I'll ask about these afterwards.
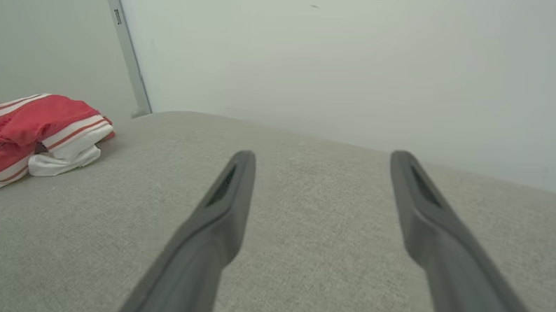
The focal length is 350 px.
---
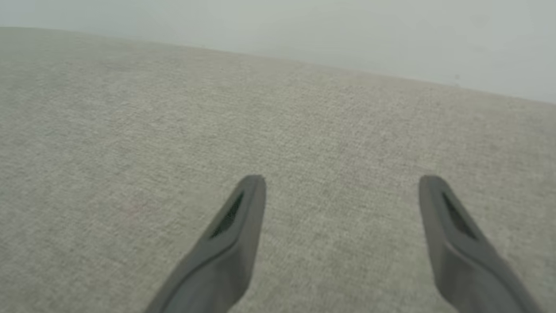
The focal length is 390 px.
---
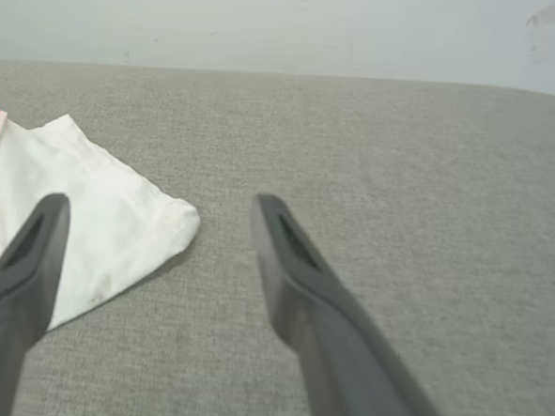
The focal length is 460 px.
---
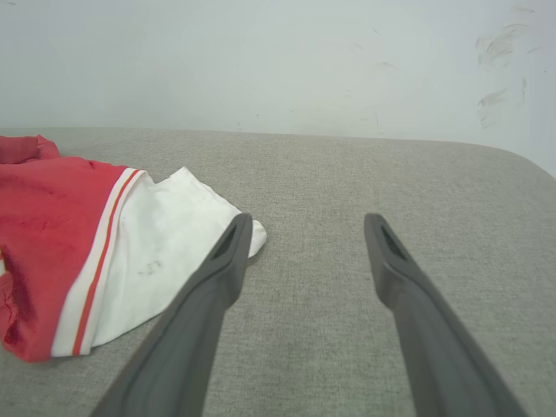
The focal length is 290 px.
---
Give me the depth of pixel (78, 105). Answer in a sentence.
It's 59.3 centimetres away.
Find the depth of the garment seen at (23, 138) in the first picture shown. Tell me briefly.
Roughly 41.4 centimetres.
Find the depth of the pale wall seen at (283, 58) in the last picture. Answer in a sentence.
The depth is 49.1 centimetres.
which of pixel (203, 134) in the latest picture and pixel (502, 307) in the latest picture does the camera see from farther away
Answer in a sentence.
Pixel (203, 134) in the latest picture is farther.
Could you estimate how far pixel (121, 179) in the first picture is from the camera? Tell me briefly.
Around 40.7 centimetres.
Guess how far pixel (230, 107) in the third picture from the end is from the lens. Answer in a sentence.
Pixel (230, 107) in the third picture from the end sits about 23.9 centimetres away.
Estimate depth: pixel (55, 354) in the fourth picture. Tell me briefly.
15.3 centimetres, roughly.
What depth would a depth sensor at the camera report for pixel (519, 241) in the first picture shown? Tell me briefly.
About 24.4 centimetres.
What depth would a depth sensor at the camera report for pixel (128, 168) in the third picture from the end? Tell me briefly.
18.9 centimetres from the camera.
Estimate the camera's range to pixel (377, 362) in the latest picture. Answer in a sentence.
The camera is 15.1 centimetres from pixel (377, 362) in the latest picture.
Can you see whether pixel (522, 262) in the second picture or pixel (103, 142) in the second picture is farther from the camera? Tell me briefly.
Pixel (103, 142) in the second picture, I'd say.
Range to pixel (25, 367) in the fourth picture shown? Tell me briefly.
15.6 centimetres or so.
